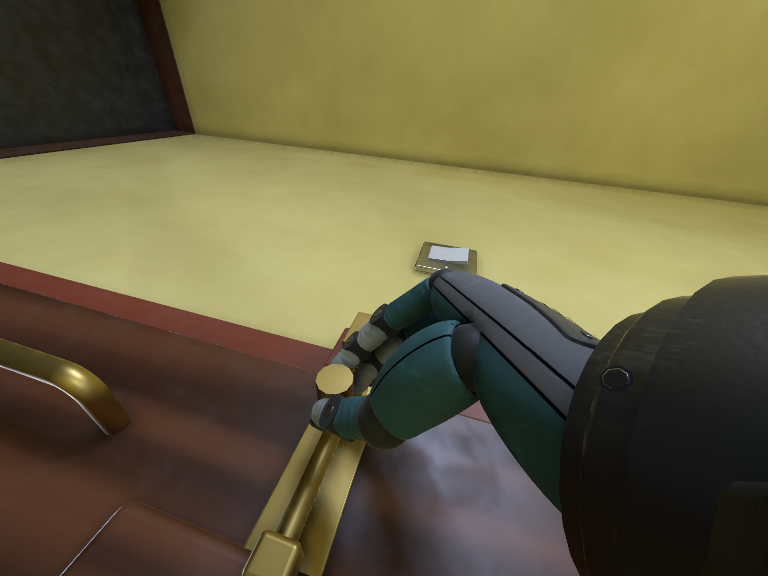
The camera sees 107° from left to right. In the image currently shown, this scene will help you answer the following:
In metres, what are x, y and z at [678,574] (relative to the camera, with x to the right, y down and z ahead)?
(0.028, 0.028, 0.028)

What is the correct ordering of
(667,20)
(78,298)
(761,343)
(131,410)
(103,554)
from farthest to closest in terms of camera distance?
1. (667,20)
2. (78,298)
3. (131,410)
4. (103,554)
5. (761,343)

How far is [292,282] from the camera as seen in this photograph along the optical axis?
1.195 ft

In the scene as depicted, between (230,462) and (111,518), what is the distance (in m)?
0.047

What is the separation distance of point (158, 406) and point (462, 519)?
7.17 inches

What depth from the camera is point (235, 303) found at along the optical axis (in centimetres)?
32.3

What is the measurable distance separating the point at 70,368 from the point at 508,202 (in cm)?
77.7

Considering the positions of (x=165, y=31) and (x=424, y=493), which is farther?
(x=165, y=31)

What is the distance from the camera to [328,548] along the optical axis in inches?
4.85

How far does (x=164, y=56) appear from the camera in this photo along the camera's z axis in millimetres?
1088

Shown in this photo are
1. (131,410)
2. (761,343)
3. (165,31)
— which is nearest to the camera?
(761,343)

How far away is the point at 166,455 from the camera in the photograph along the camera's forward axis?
152mm

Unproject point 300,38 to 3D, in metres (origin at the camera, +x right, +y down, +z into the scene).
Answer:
(-0.276, -0.823, 0.946)

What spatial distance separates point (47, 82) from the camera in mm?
849

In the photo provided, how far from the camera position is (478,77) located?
0.876 metres

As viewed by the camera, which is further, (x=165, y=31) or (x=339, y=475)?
(x=165, y=31)

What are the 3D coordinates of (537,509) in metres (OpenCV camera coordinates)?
(0.076, 0.110, 0.143)

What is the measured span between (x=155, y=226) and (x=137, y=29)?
1.132 metres

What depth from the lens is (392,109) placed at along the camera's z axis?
3.228ft

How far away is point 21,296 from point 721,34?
138.6 cm

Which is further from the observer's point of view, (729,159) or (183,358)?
(729,159)

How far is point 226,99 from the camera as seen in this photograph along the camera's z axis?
1118 millimetres

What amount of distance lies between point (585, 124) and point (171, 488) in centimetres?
117.9
